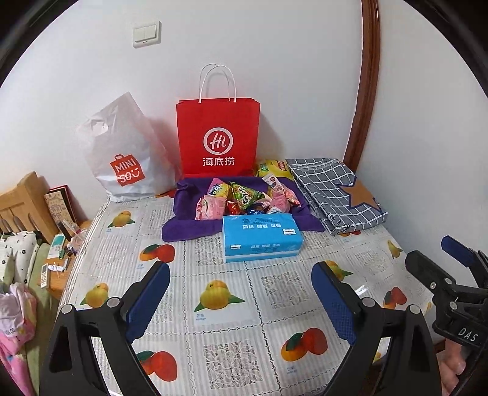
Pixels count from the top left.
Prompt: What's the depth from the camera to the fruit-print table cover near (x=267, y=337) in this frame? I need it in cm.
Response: approximately 24.8 cm

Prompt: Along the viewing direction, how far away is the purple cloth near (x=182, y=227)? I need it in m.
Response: approximately 0.400 m

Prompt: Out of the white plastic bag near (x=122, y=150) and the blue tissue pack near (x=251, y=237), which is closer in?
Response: the blue tissue pack

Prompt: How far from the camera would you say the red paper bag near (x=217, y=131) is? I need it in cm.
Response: approximately 48.7 cm

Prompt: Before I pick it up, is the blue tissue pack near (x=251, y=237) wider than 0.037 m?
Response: yep

